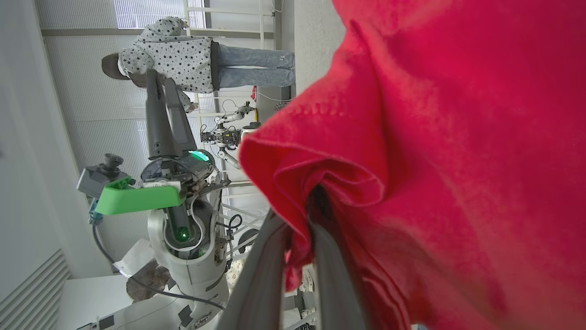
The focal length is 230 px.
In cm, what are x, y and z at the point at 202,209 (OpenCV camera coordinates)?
(-9.8, 5.0, 24.6)

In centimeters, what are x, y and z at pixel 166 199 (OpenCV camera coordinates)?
(-11.7, 3.3, 20.8)

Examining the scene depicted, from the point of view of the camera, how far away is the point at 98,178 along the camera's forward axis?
0.232 m

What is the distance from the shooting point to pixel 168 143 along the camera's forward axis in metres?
0.219

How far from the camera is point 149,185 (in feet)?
0.693

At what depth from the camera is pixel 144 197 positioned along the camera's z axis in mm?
204

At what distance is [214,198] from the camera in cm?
27.6

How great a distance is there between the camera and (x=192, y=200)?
237mm

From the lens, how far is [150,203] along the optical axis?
20.5 cm

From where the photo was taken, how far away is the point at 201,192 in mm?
247

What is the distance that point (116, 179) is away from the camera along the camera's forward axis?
240mm

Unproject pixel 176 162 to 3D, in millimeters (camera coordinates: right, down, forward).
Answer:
(-114, -2, 221)
